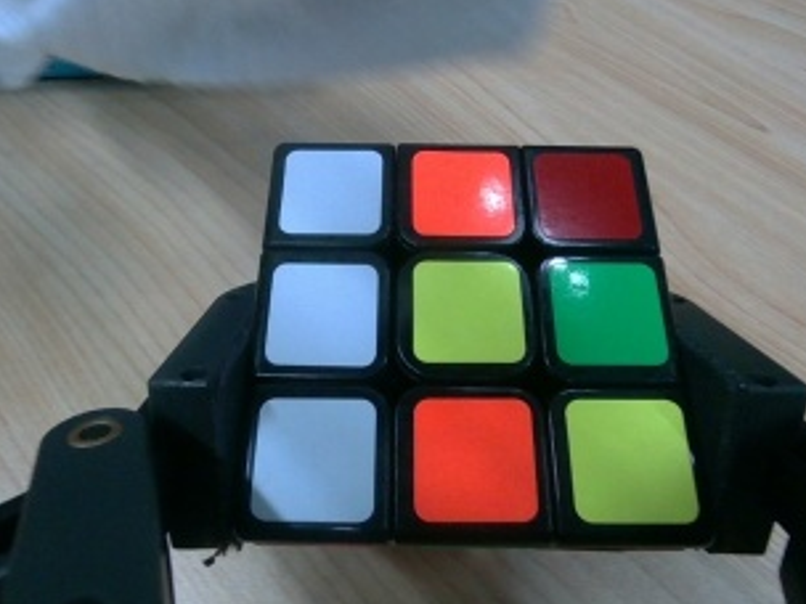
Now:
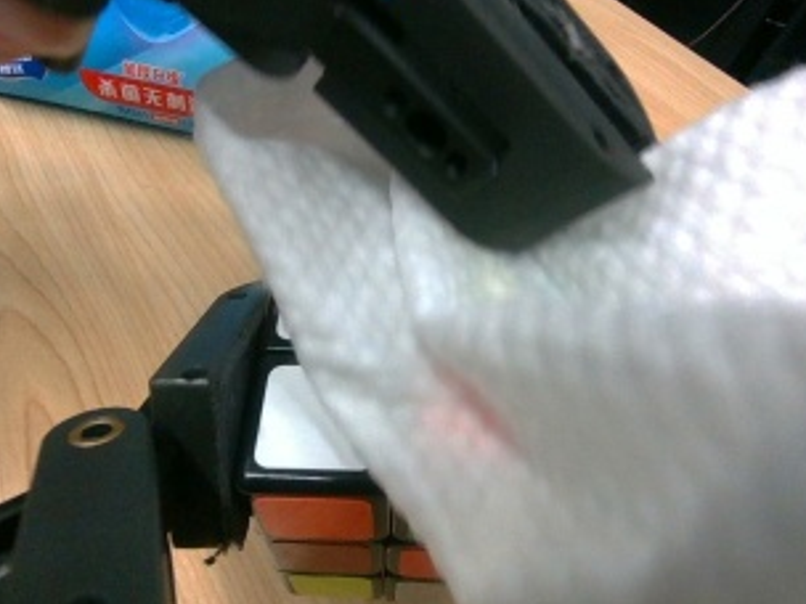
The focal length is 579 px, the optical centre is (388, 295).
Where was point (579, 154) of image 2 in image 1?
moved
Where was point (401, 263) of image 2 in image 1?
moved
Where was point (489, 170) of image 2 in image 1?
moved
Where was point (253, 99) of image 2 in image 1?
out of view
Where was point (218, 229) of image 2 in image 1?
[103, 181]
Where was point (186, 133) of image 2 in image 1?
[48, 78]
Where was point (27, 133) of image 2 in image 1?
out of view
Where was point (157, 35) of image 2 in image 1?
out of view
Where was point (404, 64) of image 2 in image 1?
moved
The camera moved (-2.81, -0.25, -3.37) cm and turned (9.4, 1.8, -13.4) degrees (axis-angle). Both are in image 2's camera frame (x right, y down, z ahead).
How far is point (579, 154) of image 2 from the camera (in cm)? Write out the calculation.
Same point in image 1: it moved, so can't triangulate
Depth by eye ≈ 5.7 cm
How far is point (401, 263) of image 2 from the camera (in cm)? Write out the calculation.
Same point in image 1: it moved, so can't triangulate
Depth by eye ≈ 6.8 cm
